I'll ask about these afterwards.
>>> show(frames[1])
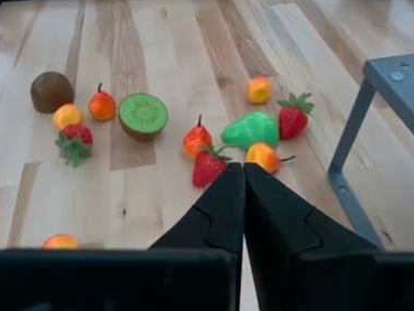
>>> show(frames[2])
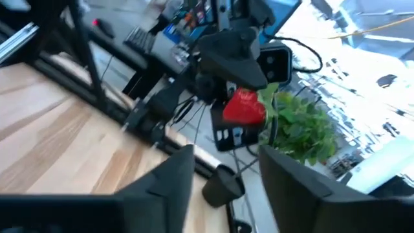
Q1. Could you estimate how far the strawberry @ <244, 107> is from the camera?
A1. 16.3 centimetres

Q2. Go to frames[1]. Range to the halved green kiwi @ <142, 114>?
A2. 37.1 centimetres

